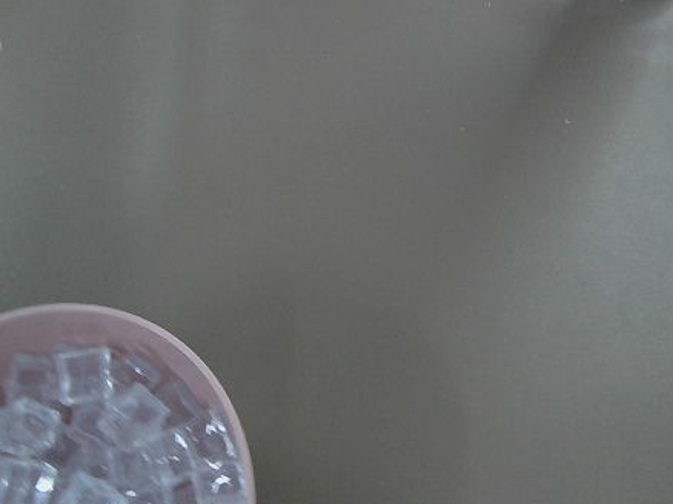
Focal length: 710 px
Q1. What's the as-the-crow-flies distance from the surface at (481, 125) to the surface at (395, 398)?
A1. 8.2 inches

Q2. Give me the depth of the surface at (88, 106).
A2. 21.6 inches

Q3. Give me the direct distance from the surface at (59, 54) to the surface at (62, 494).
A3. 14.5 inches

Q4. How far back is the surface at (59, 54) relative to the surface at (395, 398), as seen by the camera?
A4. 6.5 inches

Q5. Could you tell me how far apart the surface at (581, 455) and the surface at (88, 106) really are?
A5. 16.6 inches

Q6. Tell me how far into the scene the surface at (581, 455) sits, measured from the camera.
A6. 15.2 inches

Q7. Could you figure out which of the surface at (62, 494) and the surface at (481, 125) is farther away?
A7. The surface at (481, 125)

